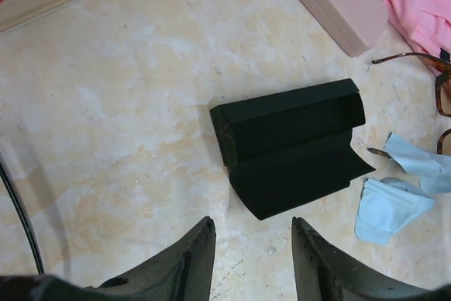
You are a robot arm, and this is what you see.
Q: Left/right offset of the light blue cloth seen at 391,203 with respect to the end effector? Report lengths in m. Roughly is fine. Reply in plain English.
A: The left/right displacement of the light blue cloth seen at 391,203 relative to the tool tip is 0.17 m right.
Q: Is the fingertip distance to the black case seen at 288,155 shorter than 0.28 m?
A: yes
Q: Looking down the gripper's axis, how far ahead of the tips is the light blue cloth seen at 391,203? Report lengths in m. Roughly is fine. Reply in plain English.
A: Moving straight along its axis, the tool tip reaches the level of the light blue cloth seen at 391,203 after 0.14 m.
